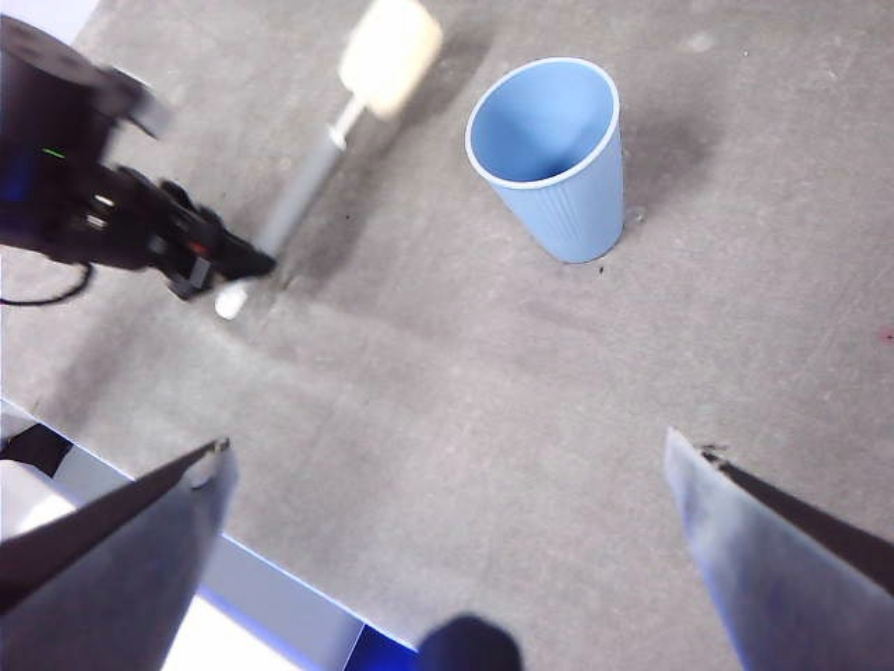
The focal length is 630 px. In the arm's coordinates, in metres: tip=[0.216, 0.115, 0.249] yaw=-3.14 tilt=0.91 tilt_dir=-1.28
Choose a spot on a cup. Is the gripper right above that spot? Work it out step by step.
Cup: pixel (548, 157)
Where the gripper would land: (608, 586)
Offset right in the picture ≈ -0.005 m
Offset up in the picture ≈ 0.247 m
Picture right, in the arm's axes = (cos(yaw), sin(yaw)) = (cos(-3.14), sin(-3.14)) = (-1.000, -0.002)
Picture up, in the arm's axes = (-sin(yaw), cos(yaw)) = (0.002, -1.000)
Move = offset right × picture right + offset up × picture up = -0.005 × (-1.000, -0.002) + 0.247 × (0.002, -1.000) = (0.005, -0.247) m
Target = tip + move = (0.216, 0.115) + (0.005, -0.247) = (0.221, -0.132) m
Distance to move = √(0.005² + (-0.247)²) = 0.247 m
Lined up (within 0.02 m)? 0.247 ≥ 0.02, so no
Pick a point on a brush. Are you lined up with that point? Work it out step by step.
Brush: pixel (319, 157)
Where the gripper would land: (608, 586)
Offset right in the picture ≈ -0.190 m
Offset up in the picture ≈ 0.322 m
Picture right, in the arm's axes = (cos(yaw), sin(yaw)) = (cos(-3.14), sin(-3.14)) = (-1.000, -0.002)
Picture up, in the arm's axes = (-sin(yaw), cos(yaw)) = (0.002, -1.000)
Move = offset right × picture right + offset up × picture up = -0.190 × (-1.000, -0.002) + 0.322 × (0.002, -1.000) = (0.191, -0.322) m
Target = tip + move = (0.216, 0.115) + (0.191, -0.322) = (0.407, -0.207) m
Distance to move = √(0.191² + (-0.322)²) = 0.374 m
Lined up (within 0.02 m)? 0.374 ≥ 0.02, so no
